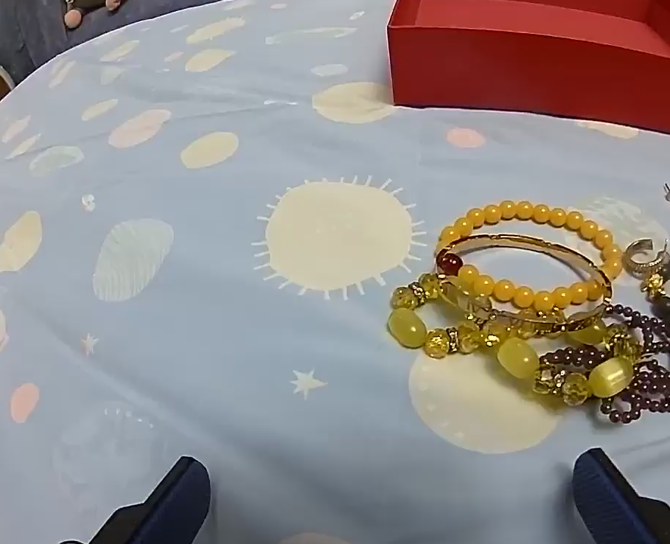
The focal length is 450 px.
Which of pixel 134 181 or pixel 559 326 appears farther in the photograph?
pixel 134 181

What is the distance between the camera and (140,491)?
124 mm

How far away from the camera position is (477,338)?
0.14 metres

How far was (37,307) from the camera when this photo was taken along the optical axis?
0.616 ft

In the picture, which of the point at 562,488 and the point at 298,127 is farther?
the point at 298,127

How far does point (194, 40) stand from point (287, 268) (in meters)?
0.34

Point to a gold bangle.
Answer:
(542,318)

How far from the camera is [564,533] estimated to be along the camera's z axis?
3.79 inches

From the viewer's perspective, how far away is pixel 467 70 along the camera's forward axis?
21.4 cm

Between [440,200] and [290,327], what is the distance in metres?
0.08

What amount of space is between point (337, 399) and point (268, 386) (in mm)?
24

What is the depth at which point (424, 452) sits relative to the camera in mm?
120

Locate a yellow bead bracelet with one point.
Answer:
(534, 254)

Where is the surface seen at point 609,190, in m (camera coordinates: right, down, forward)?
(0.124, -0.041, 0.179)

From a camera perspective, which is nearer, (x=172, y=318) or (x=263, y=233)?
(x=172, y=318)

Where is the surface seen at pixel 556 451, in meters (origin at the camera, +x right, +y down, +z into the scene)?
(0.064, 0.051, 0.112)

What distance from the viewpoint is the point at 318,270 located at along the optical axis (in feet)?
0.56

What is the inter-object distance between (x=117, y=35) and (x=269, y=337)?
1.830 feet

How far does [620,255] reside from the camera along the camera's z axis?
0.495 ft

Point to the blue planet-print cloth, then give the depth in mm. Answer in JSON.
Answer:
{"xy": [211, 362], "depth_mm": 152}
